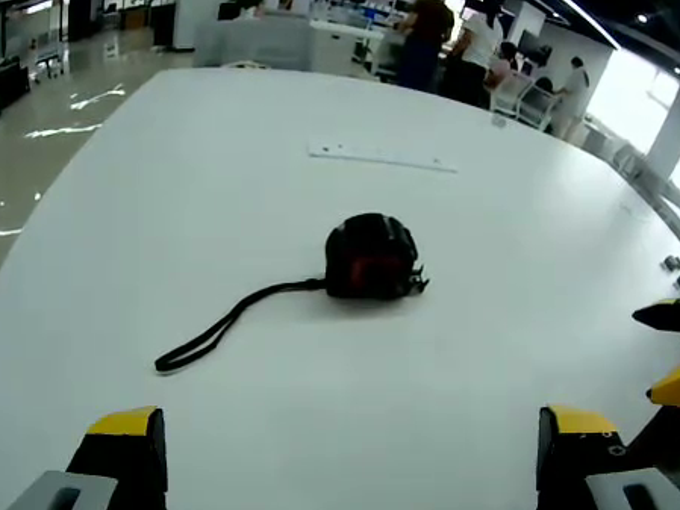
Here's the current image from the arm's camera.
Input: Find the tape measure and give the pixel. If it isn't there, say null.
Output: (374, 255)
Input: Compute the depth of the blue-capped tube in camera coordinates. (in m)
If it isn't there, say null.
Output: null
